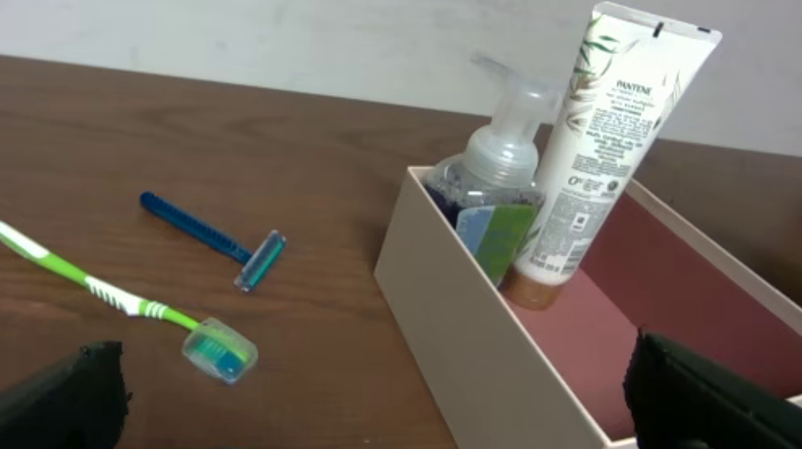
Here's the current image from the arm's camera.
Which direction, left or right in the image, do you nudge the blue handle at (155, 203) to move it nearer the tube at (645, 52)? right
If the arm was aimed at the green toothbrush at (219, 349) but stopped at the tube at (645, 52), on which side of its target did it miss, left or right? right
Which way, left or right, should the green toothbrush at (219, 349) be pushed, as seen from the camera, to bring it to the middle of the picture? right
